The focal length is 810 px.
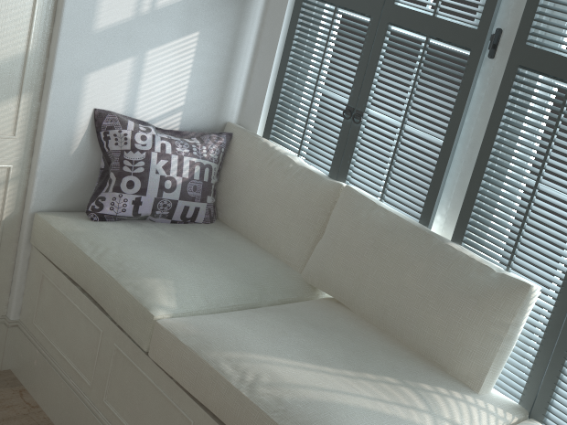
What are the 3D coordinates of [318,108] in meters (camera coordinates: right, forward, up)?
(0.13, 2.87, 0.37)

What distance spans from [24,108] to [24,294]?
666 mm

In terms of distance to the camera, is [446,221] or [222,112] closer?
[446,221]

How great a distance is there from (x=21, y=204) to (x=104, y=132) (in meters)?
0.37

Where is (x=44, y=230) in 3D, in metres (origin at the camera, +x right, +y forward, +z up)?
(-0.79, 2.76, -0.06)

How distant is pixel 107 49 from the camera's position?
9.04 ft

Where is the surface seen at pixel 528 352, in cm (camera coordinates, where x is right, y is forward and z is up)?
(69, 224, -40)

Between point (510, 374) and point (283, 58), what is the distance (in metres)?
1.40

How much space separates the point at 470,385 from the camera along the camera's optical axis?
2.24 metres

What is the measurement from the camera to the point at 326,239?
2.67 meters

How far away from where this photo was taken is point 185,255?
2658 mm

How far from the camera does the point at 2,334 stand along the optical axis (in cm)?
297

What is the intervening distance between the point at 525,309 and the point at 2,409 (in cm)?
173

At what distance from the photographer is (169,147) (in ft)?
9.46

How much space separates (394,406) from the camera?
6.70 ft

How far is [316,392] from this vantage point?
2023 mm

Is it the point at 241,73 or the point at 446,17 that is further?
the point at 241,73

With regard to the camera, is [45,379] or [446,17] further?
[45,379]

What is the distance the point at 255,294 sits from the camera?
2560mm

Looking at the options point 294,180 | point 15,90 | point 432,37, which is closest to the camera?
point 432,37

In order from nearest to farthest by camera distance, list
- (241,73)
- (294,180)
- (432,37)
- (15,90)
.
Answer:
(432,37) → (15,90) → (294,180) → (241,73)

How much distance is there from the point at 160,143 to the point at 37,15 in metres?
0.57

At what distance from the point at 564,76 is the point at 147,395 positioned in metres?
1.46
